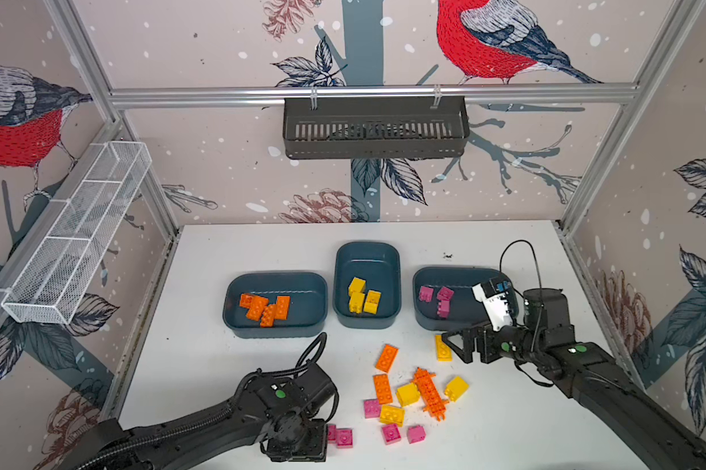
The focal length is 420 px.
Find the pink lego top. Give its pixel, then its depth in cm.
(445, 294), 106.4 cm
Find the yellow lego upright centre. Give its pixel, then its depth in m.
(373, 298), 1.058 m
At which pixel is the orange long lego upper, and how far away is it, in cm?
(387, 354), 96.8 cm
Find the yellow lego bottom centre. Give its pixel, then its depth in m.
(389, 415), 0.871 m
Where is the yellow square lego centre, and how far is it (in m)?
(407, 395), 0.893 m
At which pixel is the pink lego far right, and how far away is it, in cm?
(417, 433), 83.9 cm
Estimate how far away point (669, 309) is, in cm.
87.3
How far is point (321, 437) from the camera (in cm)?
73.4
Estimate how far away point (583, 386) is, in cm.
57.2
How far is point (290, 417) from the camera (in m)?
0.605
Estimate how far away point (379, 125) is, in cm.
108.6
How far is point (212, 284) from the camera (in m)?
1.092
